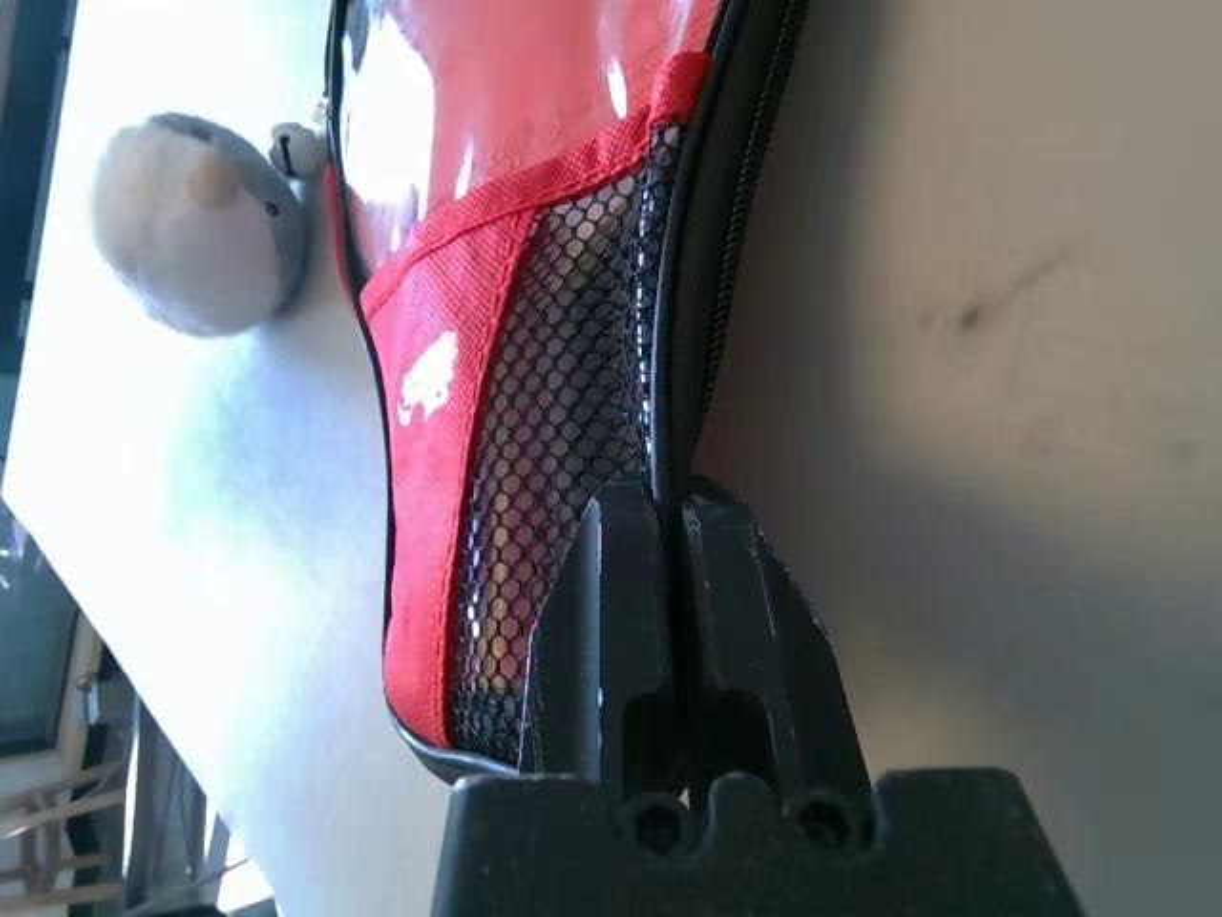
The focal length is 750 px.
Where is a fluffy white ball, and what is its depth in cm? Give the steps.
Pixel: (199, 218)
Edge pixels: (139, 300), (256, 149)
Apparent span = sqrt((256 - 139)^2 + (300 - 149)^2) = 191 px
True span: about 6.7 cm
Depth = focal length * true span / apparent span = 750 * 6.7 / 191 = 26.3 cm
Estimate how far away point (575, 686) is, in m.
0.083
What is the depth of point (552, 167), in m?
0.149
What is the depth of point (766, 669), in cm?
8.1
